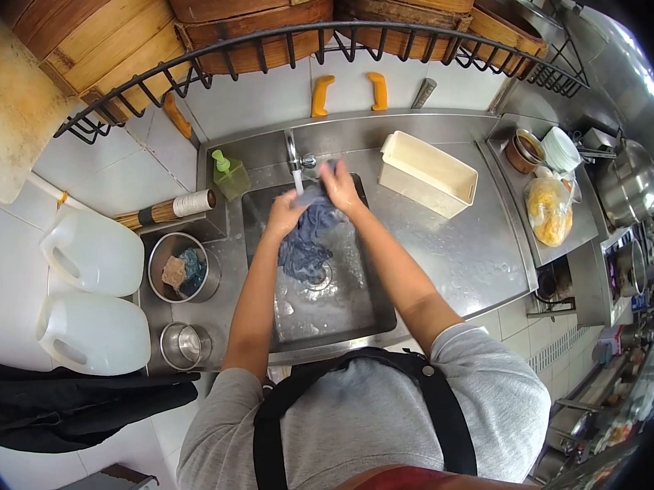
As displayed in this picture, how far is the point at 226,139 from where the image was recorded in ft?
1.977

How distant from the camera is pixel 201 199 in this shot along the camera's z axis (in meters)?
0.483

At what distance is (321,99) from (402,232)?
1.338 feet

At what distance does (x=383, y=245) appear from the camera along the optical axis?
1.412 feet

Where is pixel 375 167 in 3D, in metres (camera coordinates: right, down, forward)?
(0.154, -0.239, 0.746)

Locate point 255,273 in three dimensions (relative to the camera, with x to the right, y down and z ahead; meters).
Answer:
(-0.128, 0.052, 0.438)

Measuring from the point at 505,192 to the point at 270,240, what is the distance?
2.611 ft

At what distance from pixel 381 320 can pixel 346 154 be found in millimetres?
529

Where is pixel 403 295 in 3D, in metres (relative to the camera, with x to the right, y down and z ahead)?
(0.124, 0.080, 0.387)

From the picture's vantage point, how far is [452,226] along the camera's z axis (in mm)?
689

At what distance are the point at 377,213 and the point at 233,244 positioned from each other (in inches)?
16.08

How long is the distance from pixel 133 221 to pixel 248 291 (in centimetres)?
36.8

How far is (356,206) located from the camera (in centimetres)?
46.8

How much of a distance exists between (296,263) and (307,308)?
6.46 inches

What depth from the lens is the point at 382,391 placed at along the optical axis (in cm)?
24.0

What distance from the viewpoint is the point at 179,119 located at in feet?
1.431

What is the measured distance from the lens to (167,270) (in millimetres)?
583

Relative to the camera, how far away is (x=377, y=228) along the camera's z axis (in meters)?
0.444
